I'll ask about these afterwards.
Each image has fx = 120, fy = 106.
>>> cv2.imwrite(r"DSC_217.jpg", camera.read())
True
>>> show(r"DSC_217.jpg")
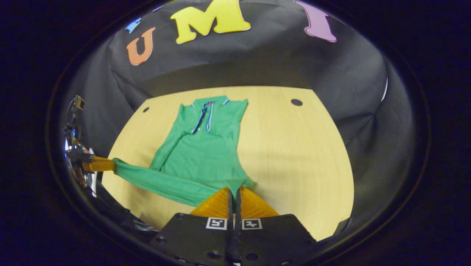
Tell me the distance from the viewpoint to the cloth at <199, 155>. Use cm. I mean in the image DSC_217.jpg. 33.2 cm
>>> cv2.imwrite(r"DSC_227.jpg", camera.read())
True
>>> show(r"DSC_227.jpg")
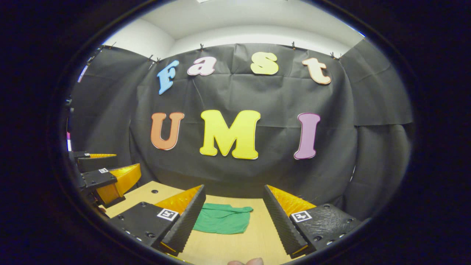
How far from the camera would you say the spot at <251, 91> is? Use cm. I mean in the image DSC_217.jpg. 54.0 cm
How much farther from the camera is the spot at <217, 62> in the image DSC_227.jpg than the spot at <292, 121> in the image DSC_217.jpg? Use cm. 38.4 cm
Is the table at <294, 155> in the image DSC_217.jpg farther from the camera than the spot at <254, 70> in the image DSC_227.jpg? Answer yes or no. No
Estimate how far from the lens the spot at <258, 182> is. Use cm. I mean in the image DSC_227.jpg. 67.2 cm
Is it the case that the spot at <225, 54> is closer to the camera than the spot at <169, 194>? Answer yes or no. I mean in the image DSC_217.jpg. No
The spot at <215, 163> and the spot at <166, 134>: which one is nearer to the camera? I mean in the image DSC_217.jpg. The spot at <215, 163>
